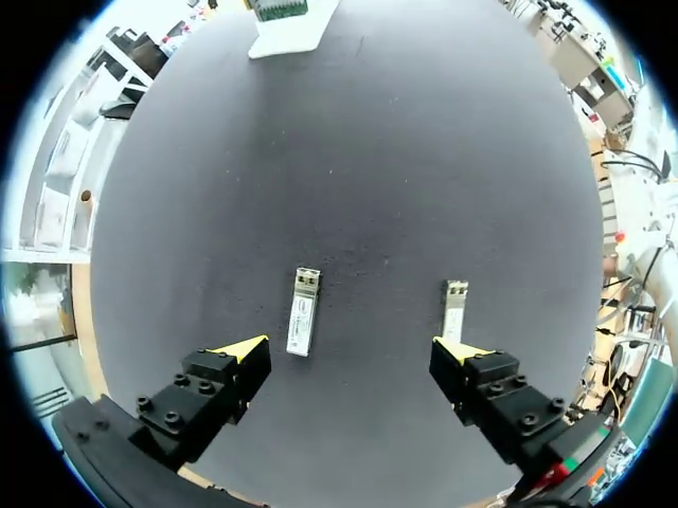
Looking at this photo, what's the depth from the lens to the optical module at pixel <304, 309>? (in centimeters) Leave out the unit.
13
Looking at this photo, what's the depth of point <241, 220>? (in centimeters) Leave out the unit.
14
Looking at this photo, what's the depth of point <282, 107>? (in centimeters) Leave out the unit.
15
